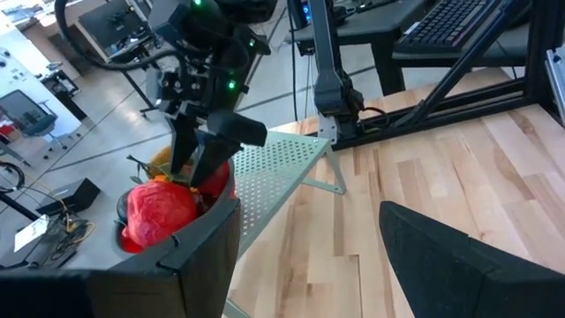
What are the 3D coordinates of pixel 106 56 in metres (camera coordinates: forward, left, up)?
(3.575, 2.255, 1.321)

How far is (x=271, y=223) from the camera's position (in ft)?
1.960

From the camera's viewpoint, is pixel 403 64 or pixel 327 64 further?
pixel 403 64

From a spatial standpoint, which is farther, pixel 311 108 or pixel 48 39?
pixel 48 39

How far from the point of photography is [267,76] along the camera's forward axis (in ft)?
12.237

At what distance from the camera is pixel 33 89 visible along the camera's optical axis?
182.16 inches

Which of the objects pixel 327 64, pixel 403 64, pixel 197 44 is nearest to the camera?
pixel 197 44

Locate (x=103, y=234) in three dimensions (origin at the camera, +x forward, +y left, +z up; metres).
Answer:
(2.494, 1.595, -0.642)

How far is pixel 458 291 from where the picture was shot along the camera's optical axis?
66 mm

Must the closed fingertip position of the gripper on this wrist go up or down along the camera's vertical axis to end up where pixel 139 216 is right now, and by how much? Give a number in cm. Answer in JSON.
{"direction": "down", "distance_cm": 4.1}

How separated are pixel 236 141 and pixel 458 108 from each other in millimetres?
508

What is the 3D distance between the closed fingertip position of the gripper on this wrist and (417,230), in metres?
0.040

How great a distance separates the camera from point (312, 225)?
54.9cm

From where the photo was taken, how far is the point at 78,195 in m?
2.905

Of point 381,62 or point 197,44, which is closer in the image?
point 197,44

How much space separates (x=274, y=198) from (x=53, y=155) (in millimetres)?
5981

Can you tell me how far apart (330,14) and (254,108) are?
268.0cm

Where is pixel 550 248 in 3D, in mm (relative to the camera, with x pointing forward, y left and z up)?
(363, -341, -112)

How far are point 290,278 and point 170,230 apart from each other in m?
0.245

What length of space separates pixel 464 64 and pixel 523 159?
0.630 ft

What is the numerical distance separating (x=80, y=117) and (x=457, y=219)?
6.170 metres

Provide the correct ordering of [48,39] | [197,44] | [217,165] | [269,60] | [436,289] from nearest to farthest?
[436,289] → [197,44] → [217,165] → [269,60] → [48,39]

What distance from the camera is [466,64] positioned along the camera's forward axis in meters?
0.512

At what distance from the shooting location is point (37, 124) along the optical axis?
15.300 ft

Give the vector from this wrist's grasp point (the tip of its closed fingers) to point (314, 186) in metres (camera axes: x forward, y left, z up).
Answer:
(0.516, -0.055, -0.036)

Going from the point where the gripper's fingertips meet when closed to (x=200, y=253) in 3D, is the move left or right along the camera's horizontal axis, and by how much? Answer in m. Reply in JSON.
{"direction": "left", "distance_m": 0.030}

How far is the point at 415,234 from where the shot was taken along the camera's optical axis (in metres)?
0.082
